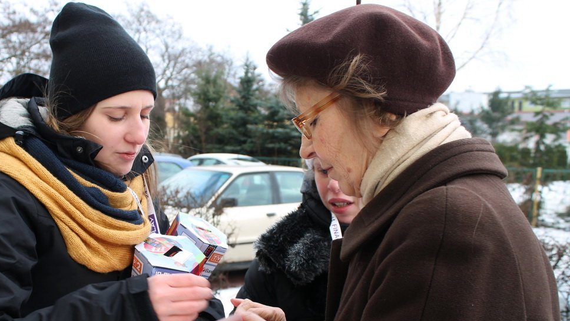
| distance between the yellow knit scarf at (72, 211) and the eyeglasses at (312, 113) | 0.5 metres |
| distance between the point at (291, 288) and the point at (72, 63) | 0.9 metres |
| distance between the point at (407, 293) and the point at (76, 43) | 1.0 metres |
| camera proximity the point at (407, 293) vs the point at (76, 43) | the point at (407, 293) |
